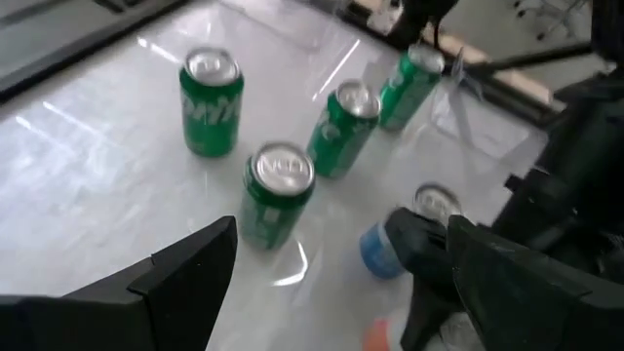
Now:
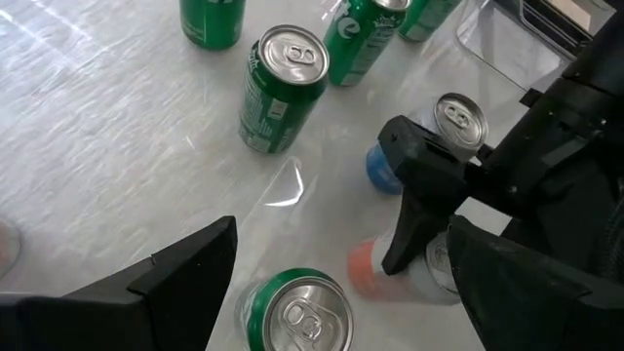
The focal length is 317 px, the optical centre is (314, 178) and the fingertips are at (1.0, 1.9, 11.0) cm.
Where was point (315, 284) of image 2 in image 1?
out of view
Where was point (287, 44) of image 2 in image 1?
[276, 159]
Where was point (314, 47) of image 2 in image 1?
[300, 159]
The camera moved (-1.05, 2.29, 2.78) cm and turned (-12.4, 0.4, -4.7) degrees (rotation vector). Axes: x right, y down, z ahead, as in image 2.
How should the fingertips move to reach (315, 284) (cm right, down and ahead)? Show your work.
Same point in image 1: out of view, so can't triangulate
Depth by eye ≈ 18.8 cm
Right of the camera = (x - centre x) * depth / focal length = (315 - 314) * 18.8 / 317 = 0.1 cm
Down from the camera = (y - centre y) * depth / focal length = (284 - 178) * 18.8 / 317 = 6.3 cm
Offset = (right, down, depth) - fingertips = (0.1, 6.3, 18.8) - (1.0, 1.9, 11.0) = (-0.9, 4.4, 7.8) cm
Between the fingers? no
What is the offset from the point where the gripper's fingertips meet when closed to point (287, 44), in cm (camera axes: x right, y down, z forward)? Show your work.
Same point in image 1: (276, 159)
Lens distortion: small
With the camera's turn undone = (276, 159) rotated by (12.4, -0.4, 4.7) degrees = (277, 85)
Parallax in y = 85 - 44 = 41 px
Pixels from centre = 85 - 178 = -93 px
Depth = (focal length * move down - pixels from centre * move ahead) / parallax = (317 * 2.29 - (-93) * 2.78) / 41 = (725.93 - (-258.54)) / 41 = 984.47 / 41 = 24.0 cm
Right of the camera = (x - centre x) * depth / focal length = (287 - 314) * 24.0 / 317 = -2.0 cm
Down from the camera = (y - centre y) * depth / focal length = (44 - 178) * 24.0 / 317 = -10.1 cm
Offset = (right, down, depth) - fingertips = (-2.0, -10.1, 24.0) - (1.0, 1.9, 11.0) = (-3.0, -12.0, 13.0) cm
Between the fingers? no
